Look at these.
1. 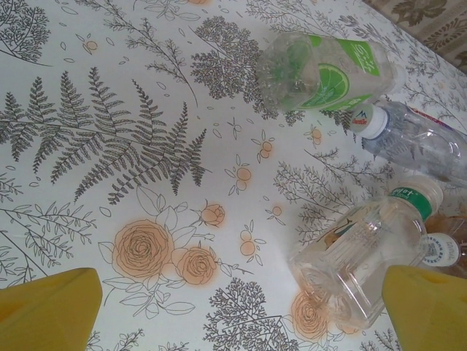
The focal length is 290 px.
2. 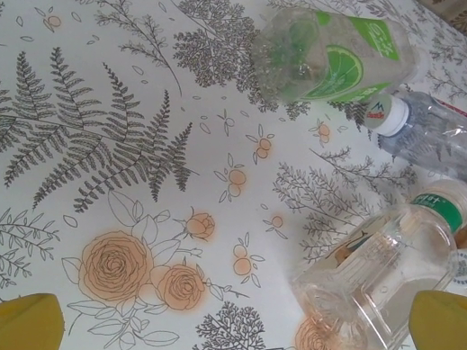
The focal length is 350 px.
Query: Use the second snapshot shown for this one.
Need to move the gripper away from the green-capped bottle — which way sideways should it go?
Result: Left
